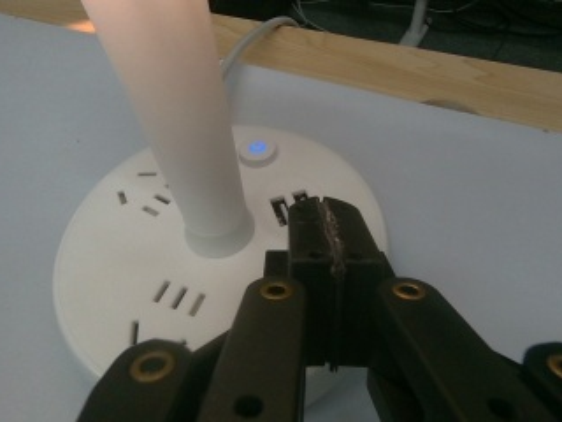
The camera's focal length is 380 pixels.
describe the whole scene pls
A black two-finger gripper with brass-coloured joint rings reaches in from the bottom of the frame, its jaws closed together. Ahead of it, a round white unit with outlet slots and a pale upright column sits on a light blue-grey surface. A cable runs behind it towards a wooden edge, with a dark floor area beyond.
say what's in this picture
A black gripper is in front of a round white base with socket slots, a lit button and an upright white column, all on a pale tabletop.
depth of the blue-lit button at <257, 148>
approximately 0.157 m
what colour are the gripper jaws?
The gripper jaws are black.
Distance of the stem at <183, 115> from the lens?
approximately 0.086 m
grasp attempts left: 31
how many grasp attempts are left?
There are 31 grasp attempts left.
closest to cam between point <69, 347> and point <487, 109>?
point <69, 347>
Using depth, how far is point <274, 145> from the stem at <183, 115>?
approximately 0.074 m
